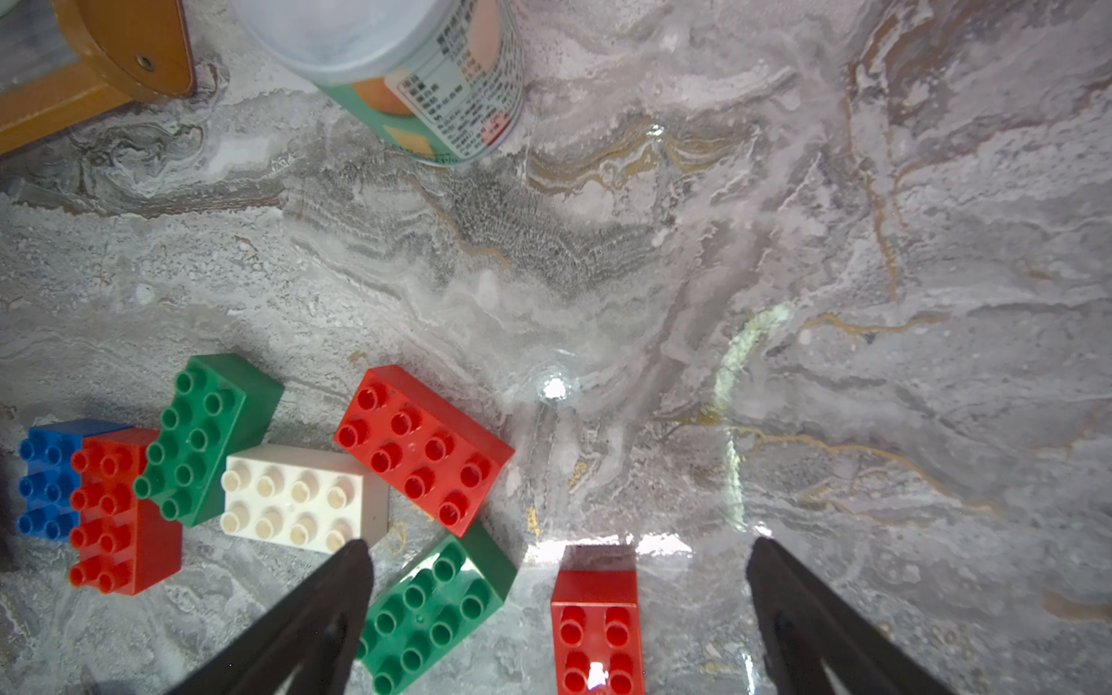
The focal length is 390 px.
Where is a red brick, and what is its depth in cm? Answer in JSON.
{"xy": [595, 626], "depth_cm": 14.0}
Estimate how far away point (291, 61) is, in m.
0.10
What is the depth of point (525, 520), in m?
0.16
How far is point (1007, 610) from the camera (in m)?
0.13
